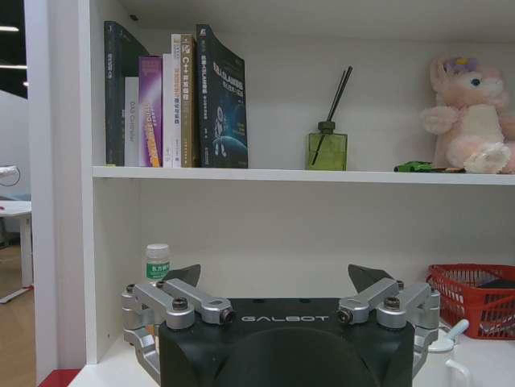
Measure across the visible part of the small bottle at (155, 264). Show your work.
True span ≈ 4.1 cm
Edges: (146, 264), (169, 264)
Apparent span = 169 − 146 = 23 px
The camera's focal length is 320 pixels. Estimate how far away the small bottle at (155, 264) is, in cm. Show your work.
Distance from the camera = focal length × true span ÷ apparent span = 320 × 4.1 ÷ 23 = 57.0 cm
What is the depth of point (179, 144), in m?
0.57
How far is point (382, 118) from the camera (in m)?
0.77
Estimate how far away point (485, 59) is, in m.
0.77
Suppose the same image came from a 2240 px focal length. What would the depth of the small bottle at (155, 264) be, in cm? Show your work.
Distance from the camera = focal length × true span ÷ apparent span = 2240 × 4.1 ÷ 23 = 399.3 cm
